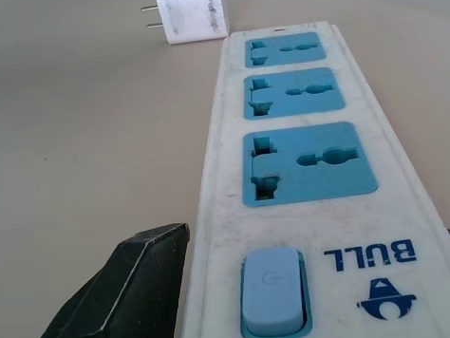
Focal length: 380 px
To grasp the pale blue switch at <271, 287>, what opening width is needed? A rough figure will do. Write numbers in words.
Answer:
eleven millimetres
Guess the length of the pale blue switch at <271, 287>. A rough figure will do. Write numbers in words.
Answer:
seventeen millimetres
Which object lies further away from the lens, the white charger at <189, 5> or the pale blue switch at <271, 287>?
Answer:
the white charger
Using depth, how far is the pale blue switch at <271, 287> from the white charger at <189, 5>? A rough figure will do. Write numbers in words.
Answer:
two hundred thirty-seven millimetres
